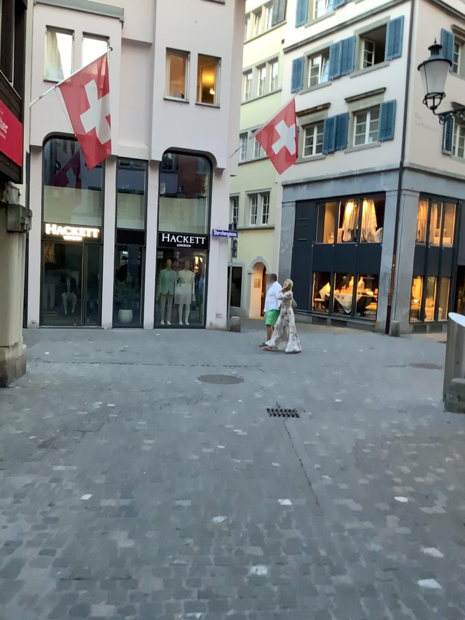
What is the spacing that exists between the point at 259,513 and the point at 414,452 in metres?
2.08

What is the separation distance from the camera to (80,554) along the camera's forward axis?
261cm

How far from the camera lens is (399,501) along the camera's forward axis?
3.59m

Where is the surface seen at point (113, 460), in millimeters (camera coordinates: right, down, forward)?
(-937, 1249, 4090)

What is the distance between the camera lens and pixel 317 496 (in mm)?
3611

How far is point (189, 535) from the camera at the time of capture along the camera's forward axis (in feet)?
9.48

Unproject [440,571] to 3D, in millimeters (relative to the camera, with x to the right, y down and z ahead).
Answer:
(1084, 1391, 2664)

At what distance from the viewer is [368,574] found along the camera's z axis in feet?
8.55

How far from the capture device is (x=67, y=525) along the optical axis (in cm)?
292

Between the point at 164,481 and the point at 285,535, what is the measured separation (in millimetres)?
1076

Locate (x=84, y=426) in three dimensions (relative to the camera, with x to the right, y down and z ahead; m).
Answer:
(-1.43, 1.19, 4.99)

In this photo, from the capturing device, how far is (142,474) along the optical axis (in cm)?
382

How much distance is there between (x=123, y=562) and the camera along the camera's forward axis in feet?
8.43

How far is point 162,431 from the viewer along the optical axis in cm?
497
